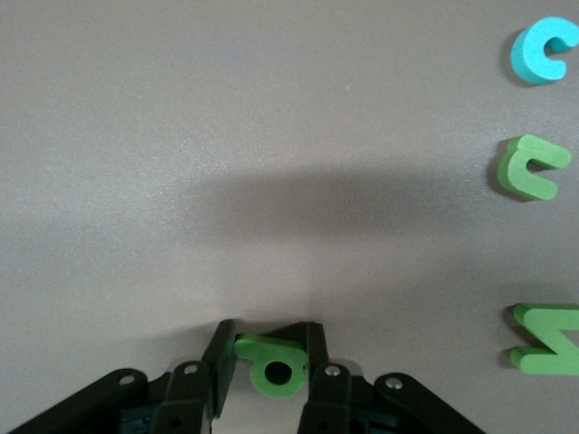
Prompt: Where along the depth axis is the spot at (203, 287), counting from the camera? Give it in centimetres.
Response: About 16cm from the camera.

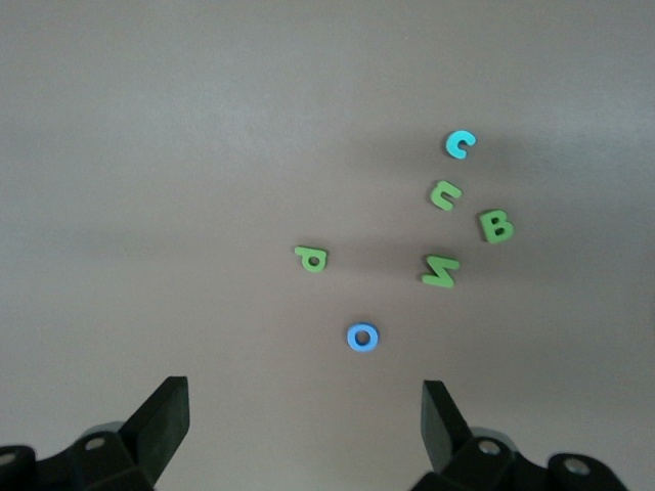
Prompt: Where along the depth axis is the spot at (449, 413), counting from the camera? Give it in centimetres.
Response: About 12cm from the camera.

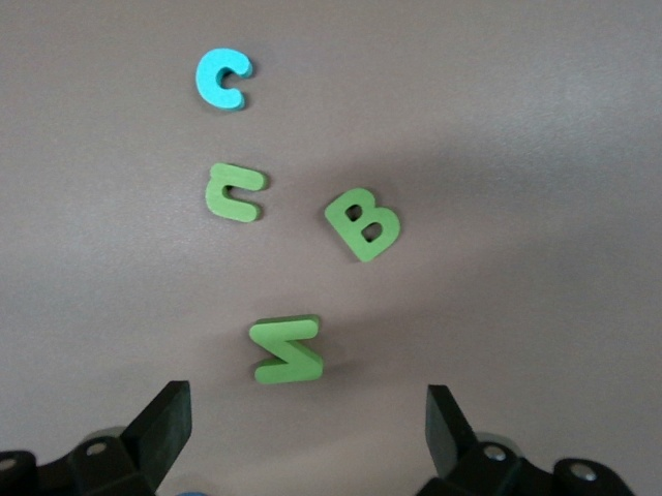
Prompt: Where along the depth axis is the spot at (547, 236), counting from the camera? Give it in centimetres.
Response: About 19cm from the camera.

